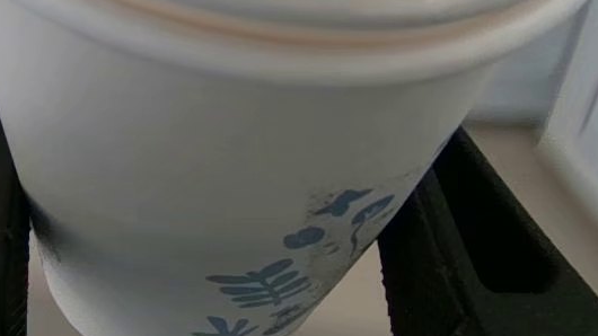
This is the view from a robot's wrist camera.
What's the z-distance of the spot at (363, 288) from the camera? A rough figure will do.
About 0.42 m.
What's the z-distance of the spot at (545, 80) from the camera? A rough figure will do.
About 0.48 m.
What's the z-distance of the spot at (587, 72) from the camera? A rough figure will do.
About 0.44 m.
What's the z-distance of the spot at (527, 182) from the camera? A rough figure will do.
About 0.48 m.
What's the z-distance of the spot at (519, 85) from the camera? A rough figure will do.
About 0.49 m.
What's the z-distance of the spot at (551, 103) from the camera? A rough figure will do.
About 0.47 m.
